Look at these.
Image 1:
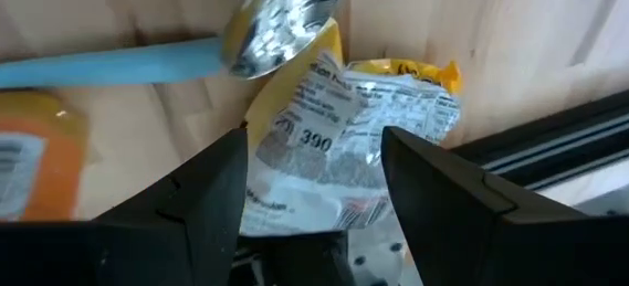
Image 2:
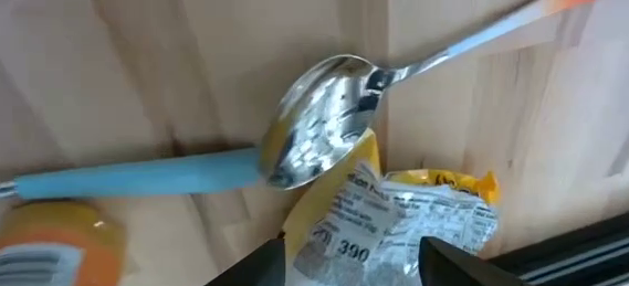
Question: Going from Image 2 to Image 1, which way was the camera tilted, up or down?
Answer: Down

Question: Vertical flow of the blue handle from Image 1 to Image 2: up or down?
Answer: Down

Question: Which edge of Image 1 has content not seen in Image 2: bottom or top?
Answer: Bottom

